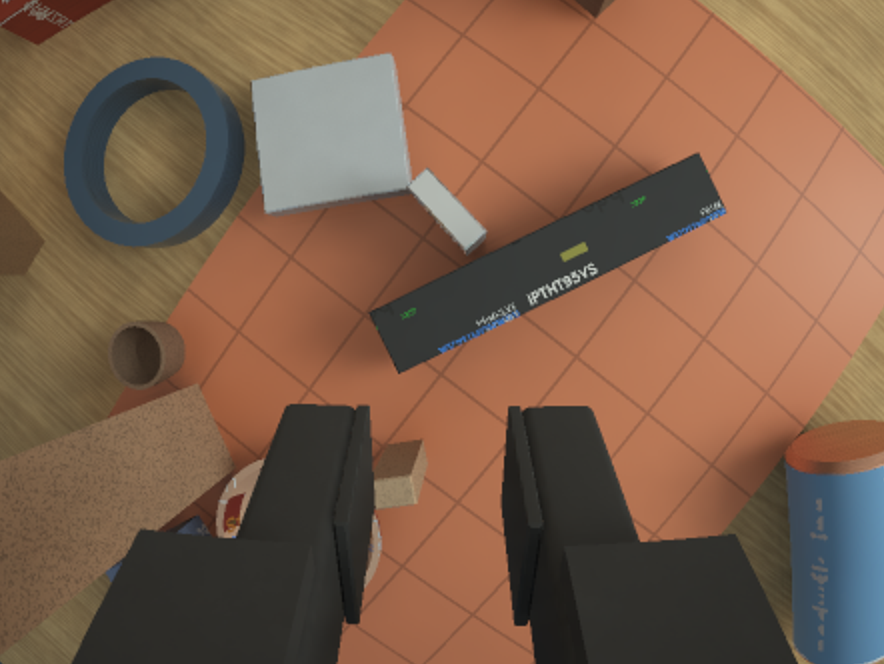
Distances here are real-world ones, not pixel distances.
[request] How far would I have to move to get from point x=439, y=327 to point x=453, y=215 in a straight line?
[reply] Around 0.05 m.
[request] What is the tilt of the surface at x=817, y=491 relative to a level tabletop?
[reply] Around 60 deg.
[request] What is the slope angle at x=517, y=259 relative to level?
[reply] Around 0 deg.
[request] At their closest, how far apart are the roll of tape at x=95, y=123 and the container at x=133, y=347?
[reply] Around 0.04 m.
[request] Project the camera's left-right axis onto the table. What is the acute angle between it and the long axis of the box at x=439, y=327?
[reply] Around 26 deg.
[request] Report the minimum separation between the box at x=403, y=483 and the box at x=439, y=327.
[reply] Around 0.04 m.
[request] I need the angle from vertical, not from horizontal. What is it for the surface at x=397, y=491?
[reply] Around 90 deg.
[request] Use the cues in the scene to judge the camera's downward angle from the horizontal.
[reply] Around 84 deg.
